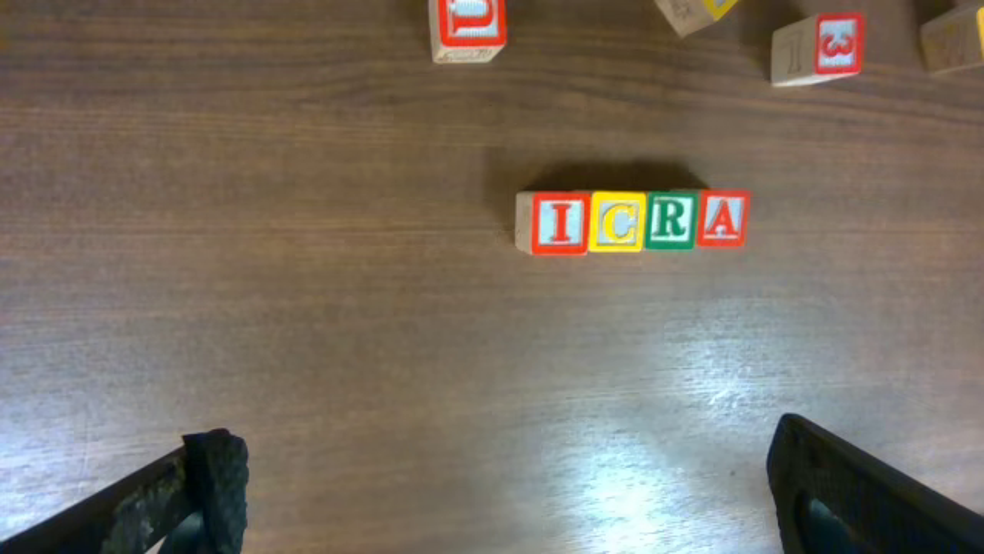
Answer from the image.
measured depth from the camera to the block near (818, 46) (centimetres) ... 26
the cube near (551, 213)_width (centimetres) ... 4
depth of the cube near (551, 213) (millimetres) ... 243
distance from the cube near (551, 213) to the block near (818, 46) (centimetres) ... 17
